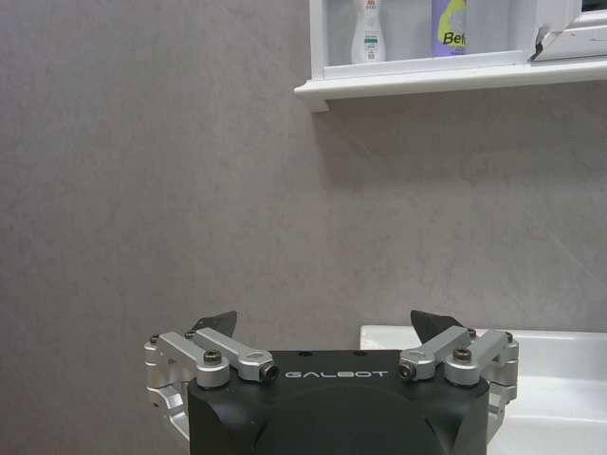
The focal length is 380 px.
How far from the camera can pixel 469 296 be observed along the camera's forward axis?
0.607 m

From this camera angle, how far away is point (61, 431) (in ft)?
2.642

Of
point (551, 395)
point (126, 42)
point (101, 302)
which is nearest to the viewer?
point (551, 395)

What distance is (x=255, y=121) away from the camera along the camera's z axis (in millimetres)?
634

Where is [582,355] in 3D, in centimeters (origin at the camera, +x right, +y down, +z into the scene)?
(42.2, 18.8, 56.1)

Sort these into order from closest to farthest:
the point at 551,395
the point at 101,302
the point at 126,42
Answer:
the point at 551,395
the point at 126,42
the point at 101,302

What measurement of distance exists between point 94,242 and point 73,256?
59 mm

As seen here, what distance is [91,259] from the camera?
0.730 metres

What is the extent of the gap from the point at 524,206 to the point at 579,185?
8.1cm

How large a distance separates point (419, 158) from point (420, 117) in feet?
0.212

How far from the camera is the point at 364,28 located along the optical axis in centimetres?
51.7

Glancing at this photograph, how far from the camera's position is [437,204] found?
59.5 cm

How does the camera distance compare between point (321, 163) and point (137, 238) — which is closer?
point (321, 163)

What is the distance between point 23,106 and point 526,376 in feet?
3.328

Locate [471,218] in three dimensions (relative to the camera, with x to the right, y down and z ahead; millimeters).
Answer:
(264, -23, 589)

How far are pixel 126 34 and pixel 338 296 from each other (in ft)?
1.956

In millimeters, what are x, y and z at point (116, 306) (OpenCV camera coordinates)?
(-377, 147, 735)

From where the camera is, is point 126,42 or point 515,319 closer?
point 515,319

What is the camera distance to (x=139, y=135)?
676mm

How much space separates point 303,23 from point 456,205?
384 mm

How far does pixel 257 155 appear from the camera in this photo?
0.641 metres

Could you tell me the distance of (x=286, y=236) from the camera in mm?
651

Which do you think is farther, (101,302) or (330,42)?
(101,302)
